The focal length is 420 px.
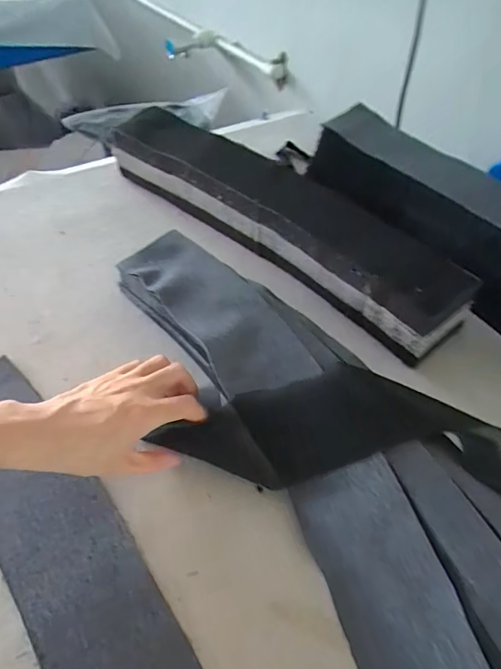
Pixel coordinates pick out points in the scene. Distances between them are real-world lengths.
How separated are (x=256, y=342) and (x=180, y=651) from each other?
0.797 ft

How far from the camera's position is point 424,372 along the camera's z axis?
18.27 inches

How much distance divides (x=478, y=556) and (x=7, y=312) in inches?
19.49

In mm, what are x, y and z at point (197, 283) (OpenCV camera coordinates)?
(-56, -54, 448)

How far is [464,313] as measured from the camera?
0.46 metres

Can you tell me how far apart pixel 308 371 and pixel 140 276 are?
20.0 cm

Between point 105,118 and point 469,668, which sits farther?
point 105,118

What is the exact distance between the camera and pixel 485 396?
0.45m

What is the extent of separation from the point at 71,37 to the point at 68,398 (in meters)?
1.23

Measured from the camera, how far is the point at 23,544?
1.088 ft

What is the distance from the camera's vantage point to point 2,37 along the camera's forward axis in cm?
100.8

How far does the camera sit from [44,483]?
35.9 centimetres

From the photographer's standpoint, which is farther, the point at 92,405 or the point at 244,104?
the point at 244,104

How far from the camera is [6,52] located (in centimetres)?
100.8

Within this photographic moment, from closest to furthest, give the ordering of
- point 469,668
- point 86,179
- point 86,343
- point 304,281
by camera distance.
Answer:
point 469,668 < point 86,343 < point 304,281 < point 86,179

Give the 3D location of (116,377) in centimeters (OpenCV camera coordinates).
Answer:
(-11.6, 3.7, 36.5)

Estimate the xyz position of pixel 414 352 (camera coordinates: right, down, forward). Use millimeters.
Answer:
(171, 19, 442)

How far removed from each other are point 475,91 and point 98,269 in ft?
2.15

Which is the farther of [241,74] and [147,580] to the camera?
[241,74]

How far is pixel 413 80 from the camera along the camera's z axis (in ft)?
2.19

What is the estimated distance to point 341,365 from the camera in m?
0.39

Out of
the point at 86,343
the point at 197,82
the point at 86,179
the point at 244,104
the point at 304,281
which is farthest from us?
the point at 197,82

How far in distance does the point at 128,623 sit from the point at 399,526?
212 millimetres
